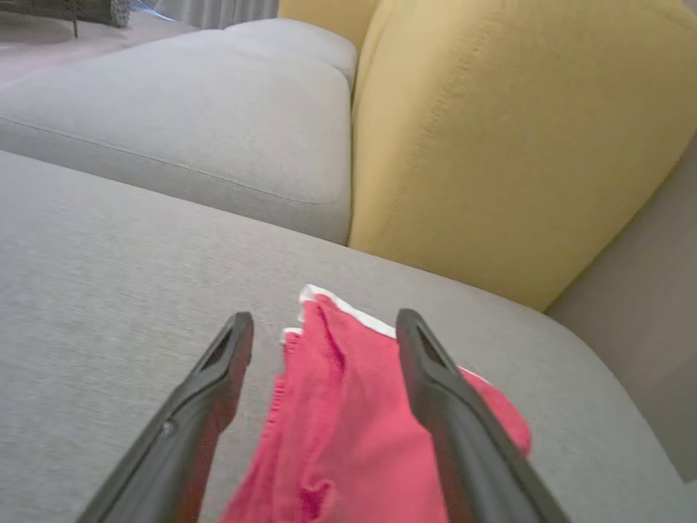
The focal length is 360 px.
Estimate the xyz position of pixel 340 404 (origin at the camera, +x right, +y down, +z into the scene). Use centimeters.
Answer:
(-0.3, 5.9, 14.9)

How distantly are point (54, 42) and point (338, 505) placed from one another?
2445 millimetres

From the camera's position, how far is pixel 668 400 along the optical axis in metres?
0.366

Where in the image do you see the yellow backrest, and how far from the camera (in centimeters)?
(505, 145), 38.9 centimeters

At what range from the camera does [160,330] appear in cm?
21.5

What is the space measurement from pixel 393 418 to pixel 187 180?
42.7 centimetres

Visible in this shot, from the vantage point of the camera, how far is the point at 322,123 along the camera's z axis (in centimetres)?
75.2

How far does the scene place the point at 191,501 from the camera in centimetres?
6.6

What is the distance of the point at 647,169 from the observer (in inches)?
15.46

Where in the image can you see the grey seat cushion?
(33,291)

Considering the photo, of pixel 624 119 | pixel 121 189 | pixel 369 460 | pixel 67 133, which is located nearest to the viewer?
pixel 369 460

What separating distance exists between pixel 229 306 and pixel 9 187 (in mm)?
222

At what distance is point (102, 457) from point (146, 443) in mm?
129

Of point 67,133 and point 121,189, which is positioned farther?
point 67,133

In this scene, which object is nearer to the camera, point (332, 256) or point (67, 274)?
point (67, 274)

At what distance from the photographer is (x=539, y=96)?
0.362 m

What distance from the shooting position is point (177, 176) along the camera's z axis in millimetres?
473

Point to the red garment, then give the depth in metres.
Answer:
[347,421], 0.149 metres

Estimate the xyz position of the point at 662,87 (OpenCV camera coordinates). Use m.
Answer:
(0.294, -0.163, 0.352)

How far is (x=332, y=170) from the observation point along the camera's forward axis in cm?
61.5
